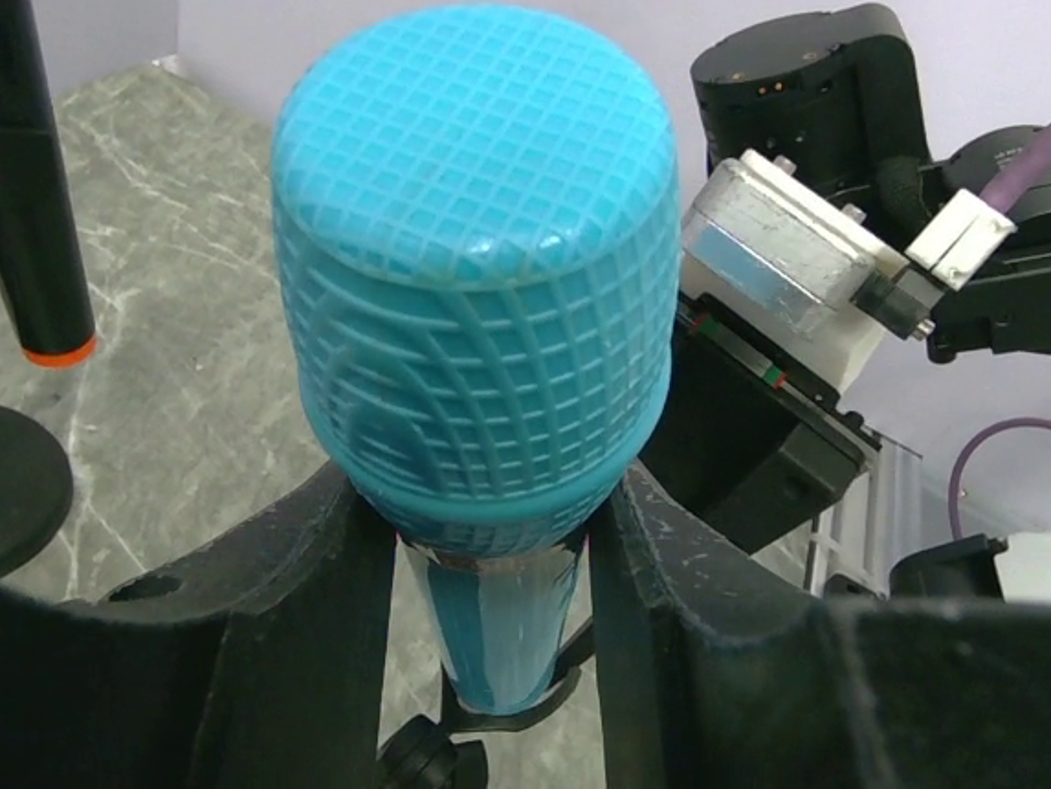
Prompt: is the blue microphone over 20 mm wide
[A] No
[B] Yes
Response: [B] Yes

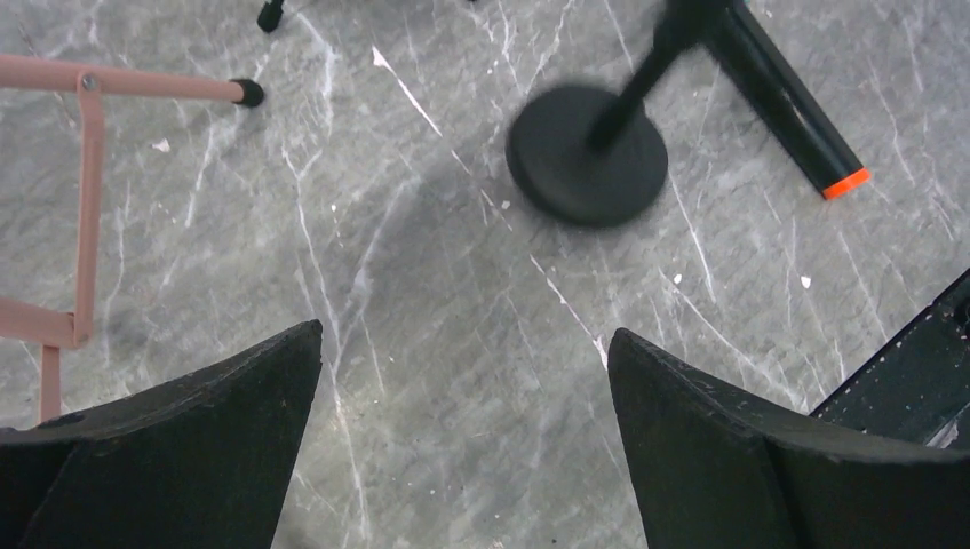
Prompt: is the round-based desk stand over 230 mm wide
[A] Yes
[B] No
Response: [B] No

